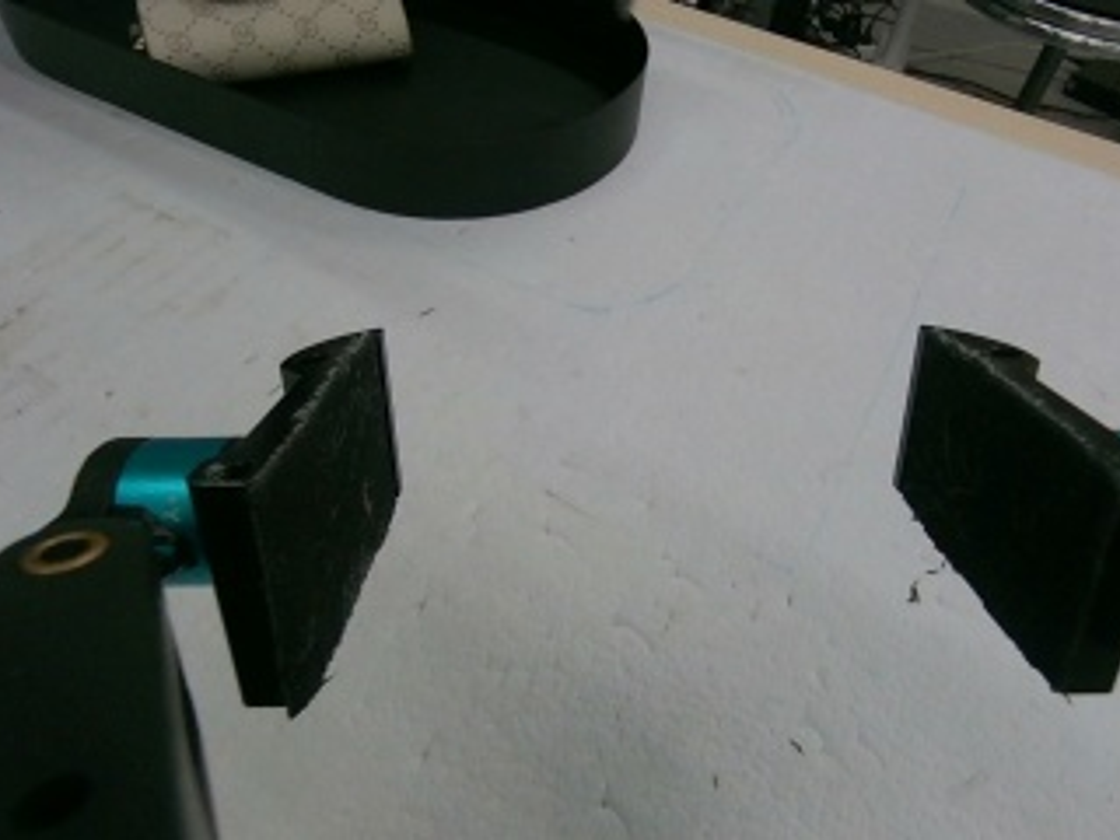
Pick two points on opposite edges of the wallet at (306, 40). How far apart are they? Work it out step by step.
Real size ~ 10.4 cm
Endpoints: (138, 40), (411, 40)
Size in the image = 411 - 138 = 273 px
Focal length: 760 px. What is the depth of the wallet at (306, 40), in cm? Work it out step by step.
Depth = focal length * real size / size in the image = 760 * 10.4 / 273 = 29.0 cm
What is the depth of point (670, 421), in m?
0.22
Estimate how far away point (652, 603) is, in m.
0.18
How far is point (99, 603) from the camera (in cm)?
6.1
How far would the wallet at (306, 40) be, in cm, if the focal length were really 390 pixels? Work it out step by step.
Depth = focal length * real size / size in the image = 390 * 10.4 / 273 = 14.9 cm
